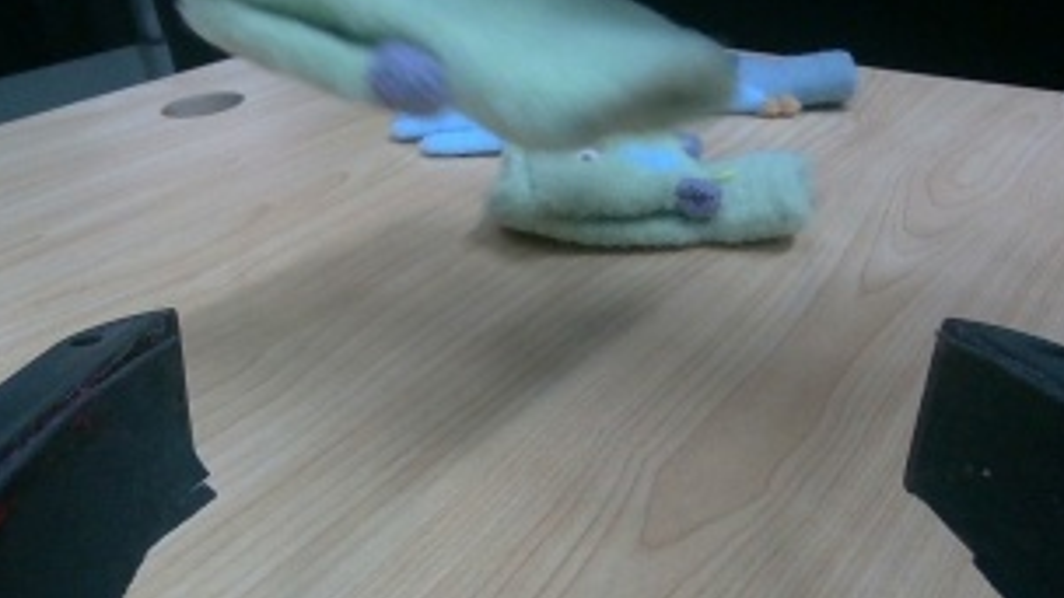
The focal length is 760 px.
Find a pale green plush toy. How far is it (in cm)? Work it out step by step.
Pixel: (631, 194)
Edge pixels: (491, 192), (810, 192)
Size in the image = 810 - 491 = 319 px
Actual size: about 11.2 cm
Distance from the camera = focal length * actual size / size in the image = 760 * 11.2 / 319 = 26.7 cm
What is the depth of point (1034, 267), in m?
0.245
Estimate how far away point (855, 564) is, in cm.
15.6
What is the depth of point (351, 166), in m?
0.361
